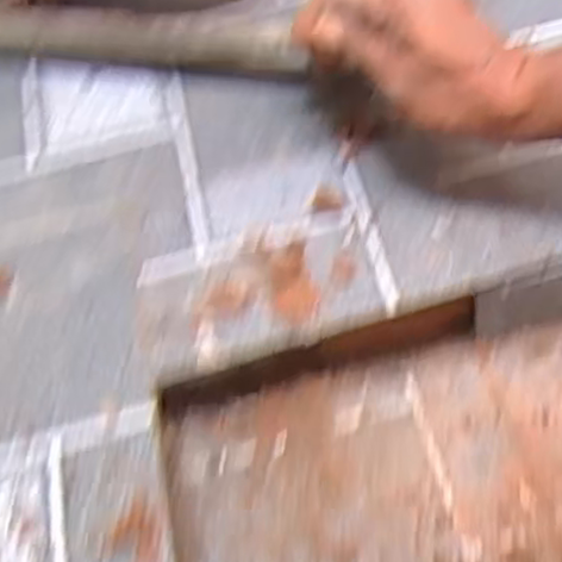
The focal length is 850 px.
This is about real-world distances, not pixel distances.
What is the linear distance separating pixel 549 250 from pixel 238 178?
0.208 metres

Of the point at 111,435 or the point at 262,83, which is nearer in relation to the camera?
the point at 111,435

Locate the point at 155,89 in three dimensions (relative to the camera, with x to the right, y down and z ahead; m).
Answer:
(-0.087, -0.136, 0.605)

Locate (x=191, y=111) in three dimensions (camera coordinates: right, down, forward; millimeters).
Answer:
(-60, -116, 581)

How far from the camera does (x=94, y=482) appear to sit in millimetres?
474

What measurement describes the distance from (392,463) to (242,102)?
0.261m

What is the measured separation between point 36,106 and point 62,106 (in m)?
0.021

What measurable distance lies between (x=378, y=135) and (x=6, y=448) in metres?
0.283

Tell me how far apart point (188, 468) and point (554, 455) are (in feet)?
0.744

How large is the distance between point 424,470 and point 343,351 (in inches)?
3.61

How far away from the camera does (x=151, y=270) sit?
53.1cm

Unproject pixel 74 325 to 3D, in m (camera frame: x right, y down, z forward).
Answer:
(-0.120, 0.025, 0.528)

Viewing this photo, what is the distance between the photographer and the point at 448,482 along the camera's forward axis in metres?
0.519

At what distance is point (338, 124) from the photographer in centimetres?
55.7

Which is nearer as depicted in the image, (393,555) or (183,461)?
(393,555)

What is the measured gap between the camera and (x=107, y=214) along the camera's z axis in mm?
561

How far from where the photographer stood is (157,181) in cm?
56.6

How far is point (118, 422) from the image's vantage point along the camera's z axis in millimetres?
487

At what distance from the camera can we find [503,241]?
495 millimetres

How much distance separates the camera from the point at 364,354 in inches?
22.02
